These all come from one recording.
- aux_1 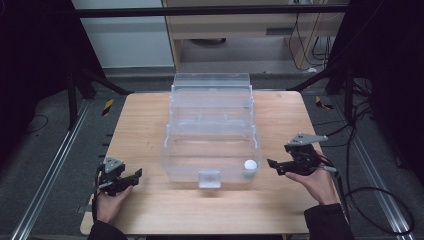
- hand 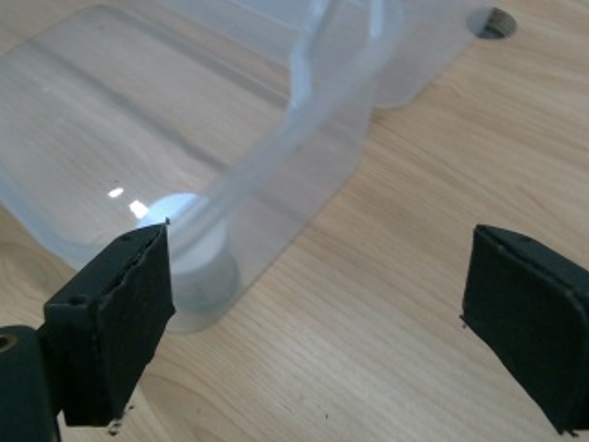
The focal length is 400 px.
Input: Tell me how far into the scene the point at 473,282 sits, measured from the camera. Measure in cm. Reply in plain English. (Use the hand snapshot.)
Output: That's 9.2 centimetres.
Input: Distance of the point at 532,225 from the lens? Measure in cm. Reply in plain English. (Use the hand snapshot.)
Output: The camera is 24.4 centimetres from the point at 532,225.
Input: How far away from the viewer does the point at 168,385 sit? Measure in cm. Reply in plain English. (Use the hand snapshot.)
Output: The point at 168,385 sits about 19.5 centimetres away.
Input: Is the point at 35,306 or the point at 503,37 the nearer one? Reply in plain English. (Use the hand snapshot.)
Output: The point at 35,306.
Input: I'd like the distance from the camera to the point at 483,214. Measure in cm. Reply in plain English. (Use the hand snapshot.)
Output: It's about 24.8 centimetres away.
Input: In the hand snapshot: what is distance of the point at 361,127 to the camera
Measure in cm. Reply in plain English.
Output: I'd say 23.2 centimetres.
